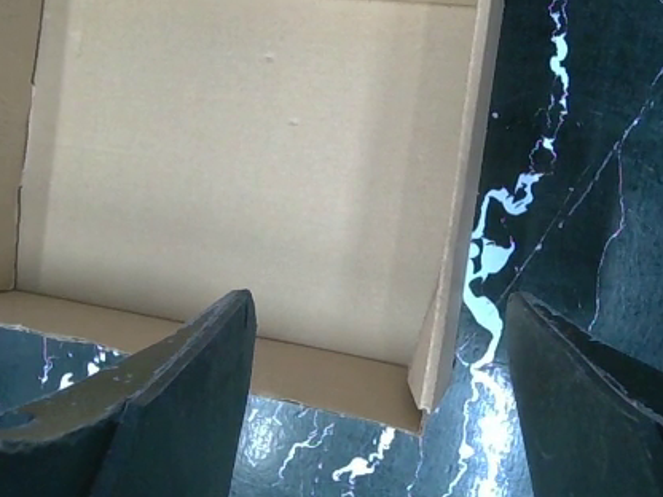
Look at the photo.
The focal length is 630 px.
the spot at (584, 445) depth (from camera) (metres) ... 0.09
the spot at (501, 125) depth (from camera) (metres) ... 0.29
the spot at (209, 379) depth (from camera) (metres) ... 0.11
